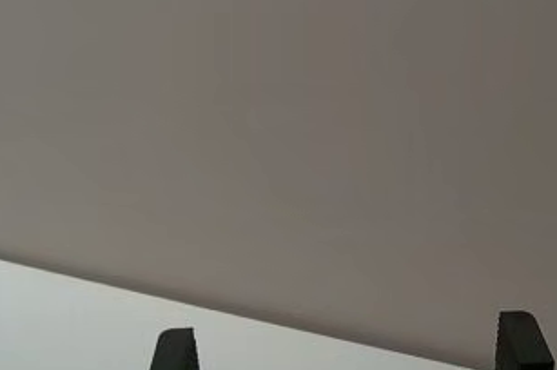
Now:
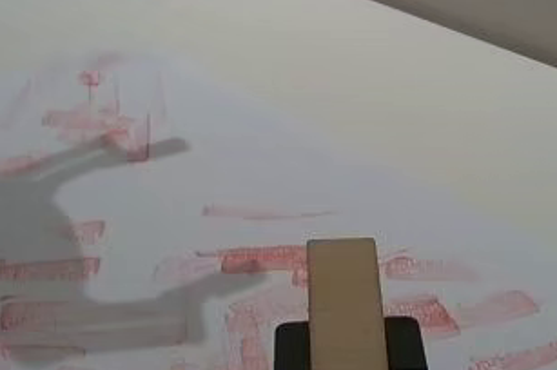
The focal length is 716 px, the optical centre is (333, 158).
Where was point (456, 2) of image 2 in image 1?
[145, 273]
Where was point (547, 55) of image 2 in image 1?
[218, 303]
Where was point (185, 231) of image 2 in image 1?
out of view
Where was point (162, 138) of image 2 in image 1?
out of view
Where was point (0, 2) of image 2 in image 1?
out of view
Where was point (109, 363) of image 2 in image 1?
out of view
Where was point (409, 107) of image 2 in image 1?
out of view
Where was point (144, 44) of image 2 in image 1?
out of view
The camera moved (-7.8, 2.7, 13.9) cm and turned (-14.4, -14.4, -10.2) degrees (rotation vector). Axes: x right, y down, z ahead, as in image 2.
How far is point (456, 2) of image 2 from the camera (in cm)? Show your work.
Match in image 1: (145, 273)
Lens distortion: small
Corrected for the turn = (145, 273) rotated by (14.4, 14.4, 10.2) degrees = (329, 73)
Shift in x = 329 - 456 = -127 px
Pixels from centre = 329 - 333 = -4 px
Depth = (focal length * move right - pixels from centre * move ahead) / shift = (716 * (-7.8) - (-4) * 13.9) / (-127) = (-5584.8 - (-55.6)) / (-127) = -5529.2 / (-127) = 43.5 cm
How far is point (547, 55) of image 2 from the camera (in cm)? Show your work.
Match in image 1: (218, 303)
Lens distortion: small
Corrected for the turn = (218, 303) rotated by (14.4, 14.4, 10.2) degrees = (392, 114)
Shift in x = 392 - 547 = -155 px
Pixels from centre = 392 - 333 = 59 px
Depth = (focal length * move right - pixels from centre * move ahead) / shift = (716 * (-7.8) - 59 * 13.9) / (-155) = (-5584.8 - 820.1) / (-155) = -6404.9 / (-155) = 41.3 cm
